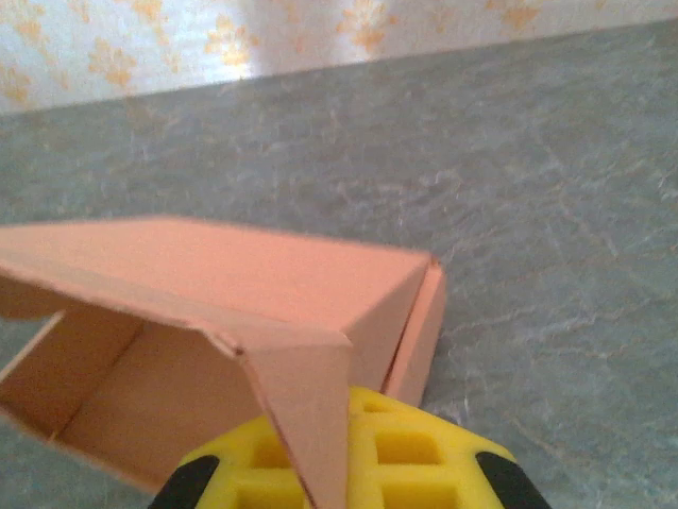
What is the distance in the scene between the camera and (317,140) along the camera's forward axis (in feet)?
1.086

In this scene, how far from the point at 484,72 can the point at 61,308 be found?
35.9cm

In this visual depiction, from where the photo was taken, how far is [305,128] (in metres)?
0.349

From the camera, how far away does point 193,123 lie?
396mm

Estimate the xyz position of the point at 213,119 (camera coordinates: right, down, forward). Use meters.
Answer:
(-0.120, -0.129, 0.396)

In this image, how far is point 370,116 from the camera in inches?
13.53

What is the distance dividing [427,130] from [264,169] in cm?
12.8

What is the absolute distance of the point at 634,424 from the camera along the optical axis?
14.8 centimetres

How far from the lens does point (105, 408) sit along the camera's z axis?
0.624 ft

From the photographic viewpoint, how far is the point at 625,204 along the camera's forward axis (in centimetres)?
22.3

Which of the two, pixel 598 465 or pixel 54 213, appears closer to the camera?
pixel 598 465

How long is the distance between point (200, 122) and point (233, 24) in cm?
11.3

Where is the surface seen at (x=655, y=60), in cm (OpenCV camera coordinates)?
(25.2, -15.5, 32.4)

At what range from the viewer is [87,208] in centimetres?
32.2

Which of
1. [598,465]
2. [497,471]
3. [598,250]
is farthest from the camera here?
[598,250]

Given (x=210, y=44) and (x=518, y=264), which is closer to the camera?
(x=518, y=264)

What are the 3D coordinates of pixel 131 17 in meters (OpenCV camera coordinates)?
(-0.214, -0.244, 0.423)

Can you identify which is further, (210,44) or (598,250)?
(210,44)

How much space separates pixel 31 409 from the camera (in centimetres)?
17.0

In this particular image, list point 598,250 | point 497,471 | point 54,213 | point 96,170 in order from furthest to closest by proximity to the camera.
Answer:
point 96,170
point 54,213
point 598,250
point 497,471

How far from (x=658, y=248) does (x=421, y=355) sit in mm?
140

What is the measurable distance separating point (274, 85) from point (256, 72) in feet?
0.137

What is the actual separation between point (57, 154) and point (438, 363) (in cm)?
41.7
